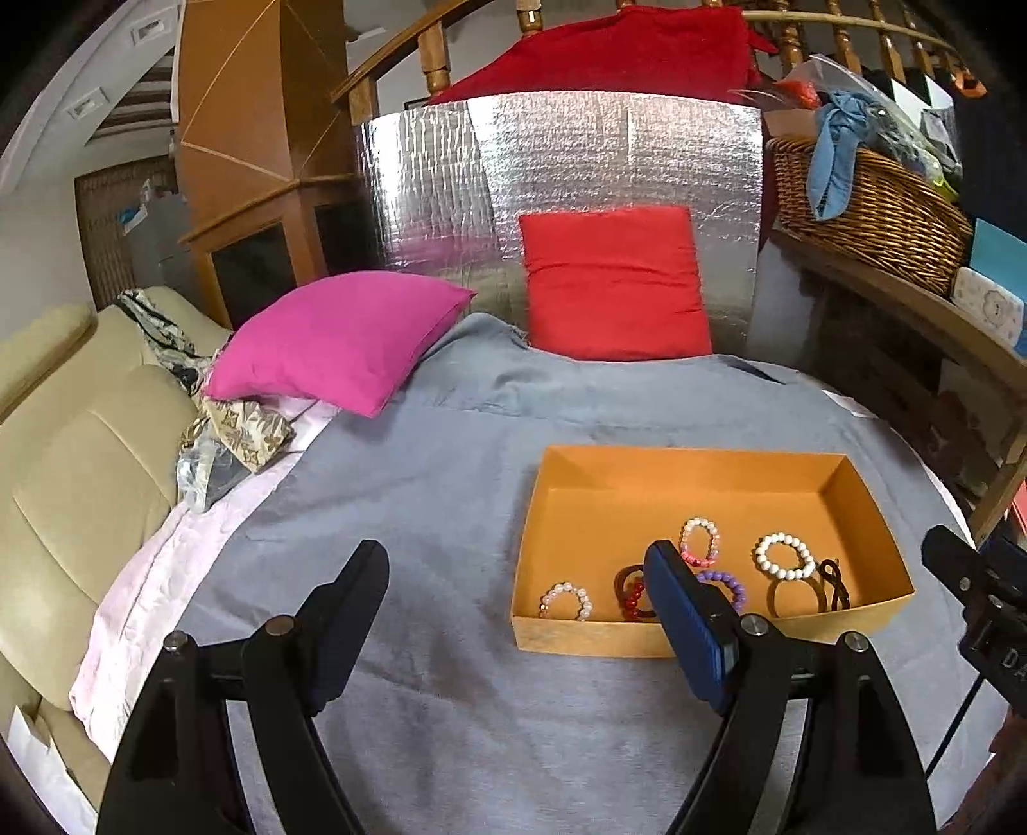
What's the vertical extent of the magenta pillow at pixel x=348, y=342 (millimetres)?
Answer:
The magenta pillow at pixel x=348, y=342 stands 198 mm high.
